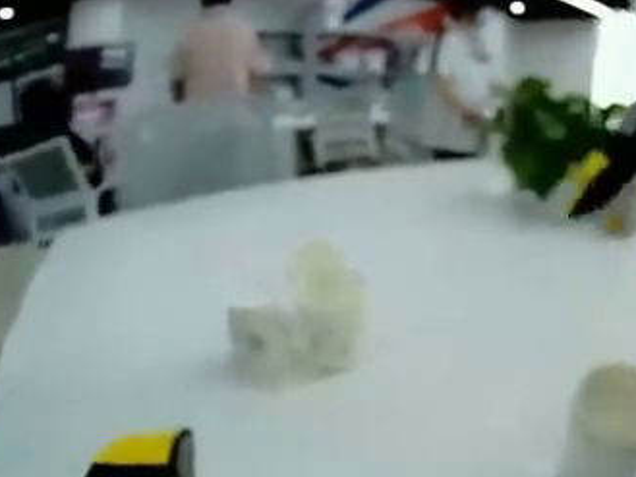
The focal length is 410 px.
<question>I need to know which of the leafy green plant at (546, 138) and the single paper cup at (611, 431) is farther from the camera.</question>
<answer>The leafy green plant.</answer>
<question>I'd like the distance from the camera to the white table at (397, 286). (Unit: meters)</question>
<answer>Approx. 0.57 m.</answer>
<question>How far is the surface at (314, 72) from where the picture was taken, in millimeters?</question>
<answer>Approx. 5187 mm.</answer>
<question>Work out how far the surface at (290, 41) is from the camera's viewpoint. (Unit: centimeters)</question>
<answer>Approx. 499 cm.</answer>
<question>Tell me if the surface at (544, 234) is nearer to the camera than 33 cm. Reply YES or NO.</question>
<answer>NO.</answer>
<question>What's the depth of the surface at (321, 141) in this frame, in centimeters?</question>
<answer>Approx. 299 cm.</answer>
